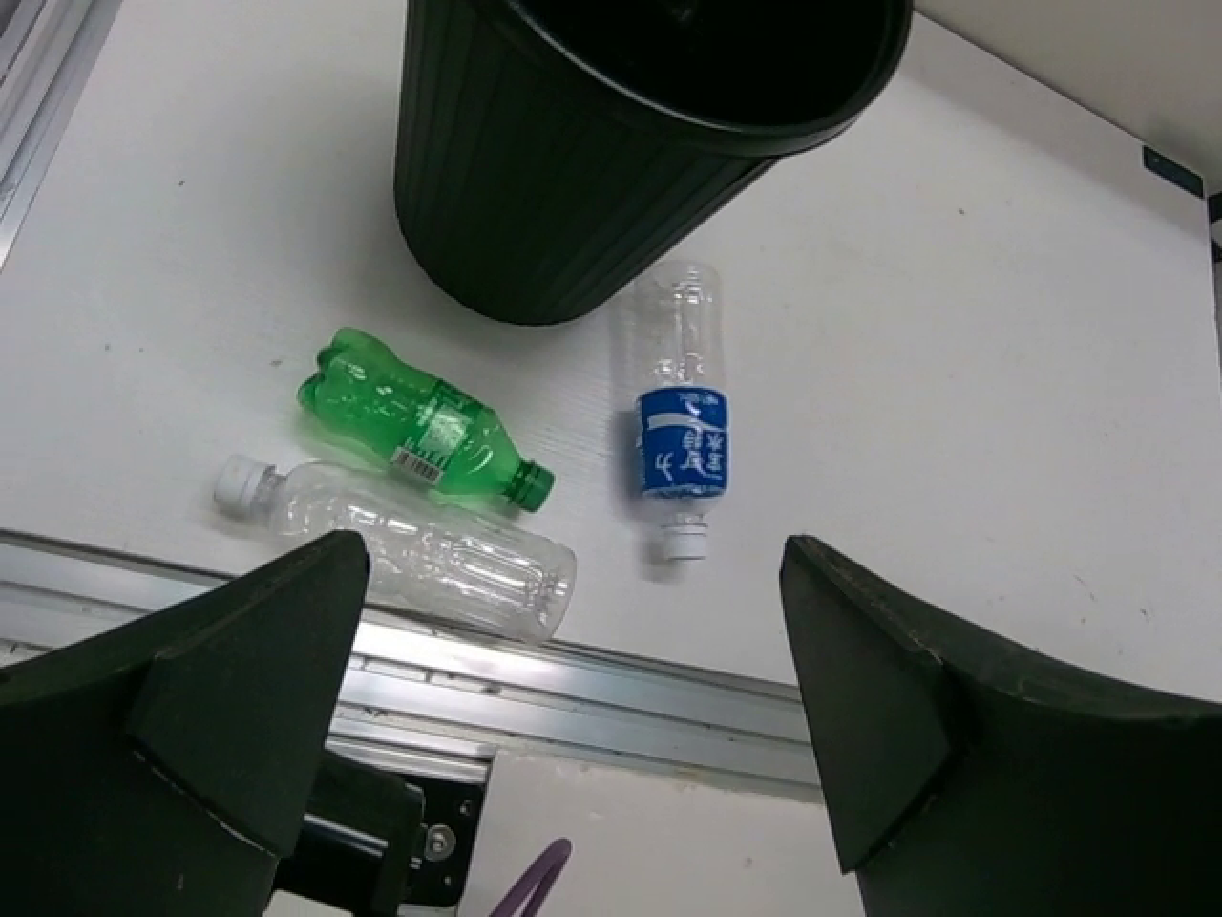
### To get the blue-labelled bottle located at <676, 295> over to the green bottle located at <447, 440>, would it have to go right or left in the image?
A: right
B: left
B

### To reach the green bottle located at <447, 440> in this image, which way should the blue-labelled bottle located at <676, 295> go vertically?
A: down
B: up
A

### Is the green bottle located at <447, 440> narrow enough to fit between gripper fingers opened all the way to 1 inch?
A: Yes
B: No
B

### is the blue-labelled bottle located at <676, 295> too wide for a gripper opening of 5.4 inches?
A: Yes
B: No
B

